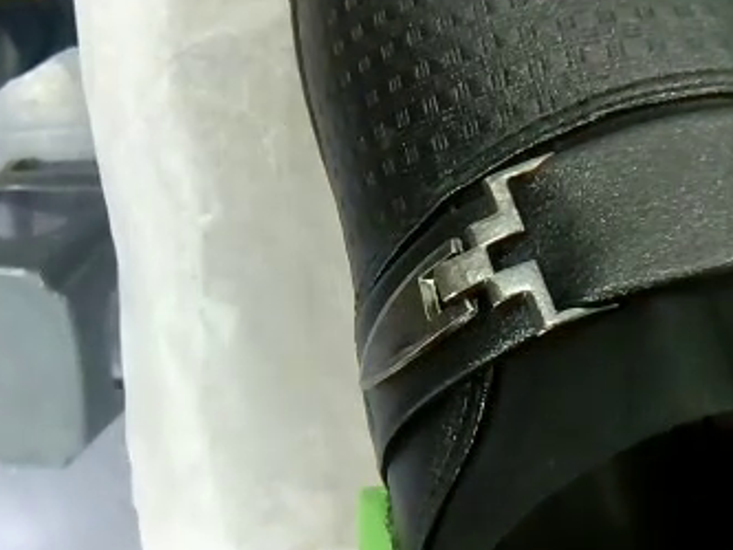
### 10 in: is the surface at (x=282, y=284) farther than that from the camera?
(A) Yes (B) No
(B) No

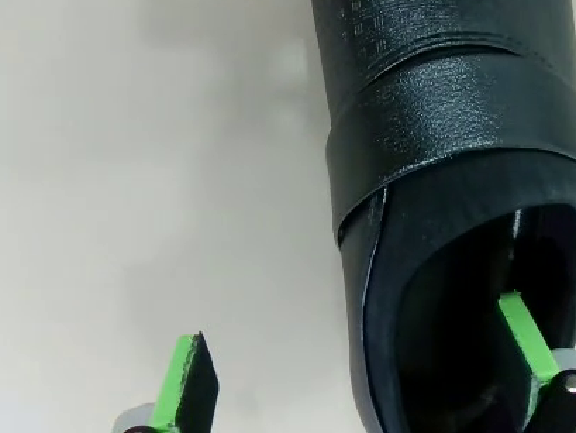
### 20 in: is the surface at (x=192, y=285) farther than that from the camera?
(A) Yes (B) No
(B) No

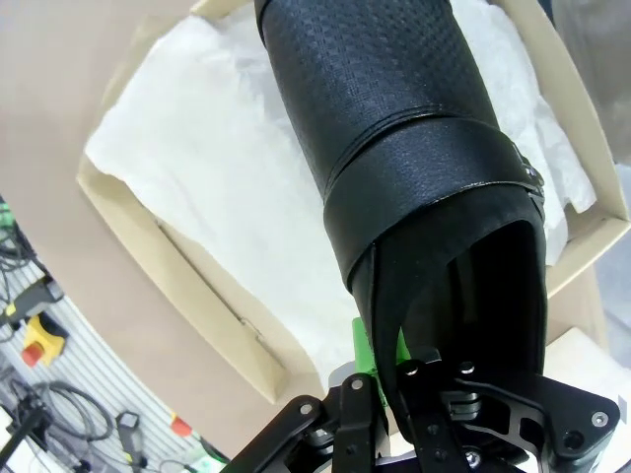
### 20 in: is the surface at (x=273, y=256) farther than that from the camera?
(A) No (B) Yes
(A) No

